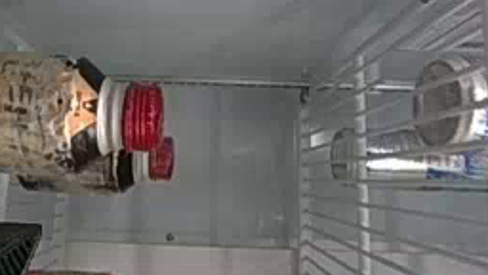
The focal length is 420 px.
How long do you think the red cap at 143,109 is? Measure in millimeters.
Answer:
Somewhere around 34 mm.
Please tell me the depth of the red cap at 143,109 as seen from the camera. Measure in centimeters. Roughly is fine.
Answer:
About 21 cm from the camera.
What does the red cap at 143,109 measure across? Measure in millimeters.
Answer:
Somewhere near 20 mm.
